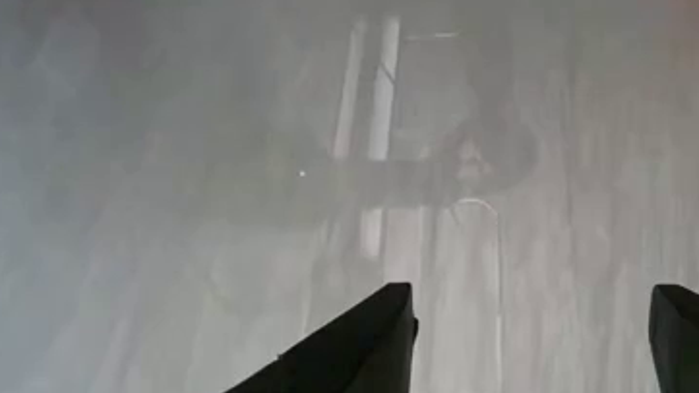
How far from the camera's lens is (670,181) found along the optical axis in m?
0.211

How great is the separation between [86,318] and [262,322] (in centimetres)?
6.9

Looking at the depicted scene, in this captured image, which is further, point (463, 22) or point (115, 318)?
point (463, 22)

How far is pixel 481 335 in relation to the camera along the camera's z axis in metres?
0.202

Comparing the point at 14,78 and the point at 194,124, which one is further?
the point at 14,78

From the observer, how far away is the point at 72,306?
0.253 m

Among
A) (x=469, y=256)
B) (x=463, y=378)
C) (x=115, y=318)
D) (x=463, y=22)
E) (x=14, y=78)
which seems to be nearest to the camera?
(x=463, y=378)

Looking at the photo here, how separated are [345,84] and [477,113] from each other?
0.060 meters

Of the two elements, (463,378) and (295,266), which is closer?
(463,378)

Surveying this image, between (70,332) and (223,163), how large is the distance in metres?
0.084

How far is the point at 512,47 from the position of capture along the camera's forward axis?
10.34 inches

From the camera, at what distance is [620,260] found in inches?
7.93

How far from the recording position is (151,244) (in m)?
0.258

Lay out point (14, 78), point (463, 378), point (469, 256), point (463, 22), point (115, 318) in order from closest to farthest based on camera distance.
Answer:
point (463, 378)
point (469, 256)
point (115, 318)
point (463, 22)
point (14, 78)

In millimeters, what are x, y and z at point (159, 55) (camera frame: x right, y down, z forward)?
(-87, -67, 316)

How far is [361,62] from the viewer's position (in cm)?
28.0

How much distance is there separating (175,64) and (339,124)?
9.3 cm

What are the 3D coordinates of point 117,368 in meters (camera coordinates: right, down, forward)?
(-0.079, 0.060, 0.234)

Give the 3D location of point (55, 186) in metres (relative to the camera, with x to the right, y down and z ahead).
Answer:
(-0.121, -0.004, 0.287)

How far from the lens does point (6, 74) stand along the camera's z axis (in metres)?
0.335

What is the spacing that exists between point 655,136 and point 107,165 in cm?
22.5

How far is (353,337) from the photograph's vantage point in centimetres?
8.4

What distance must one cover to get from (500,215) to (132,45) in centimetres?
20.3
